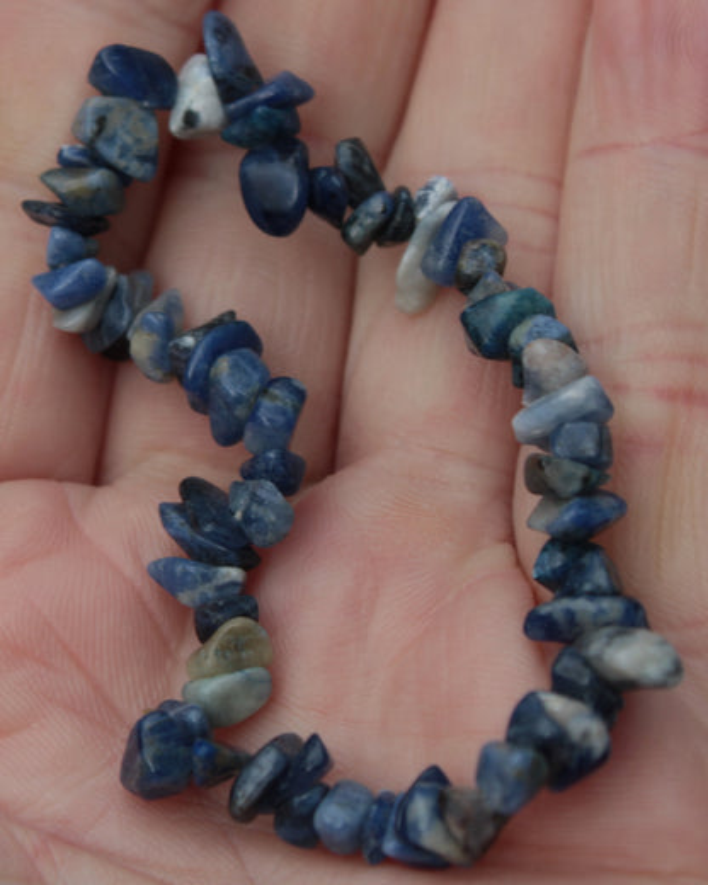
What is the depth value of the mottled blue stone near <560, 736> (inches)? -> 4.2
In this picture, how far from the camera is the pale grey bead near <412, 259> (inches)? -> 5.3
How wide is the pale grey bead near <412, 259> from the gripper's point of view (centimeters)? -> 0.4
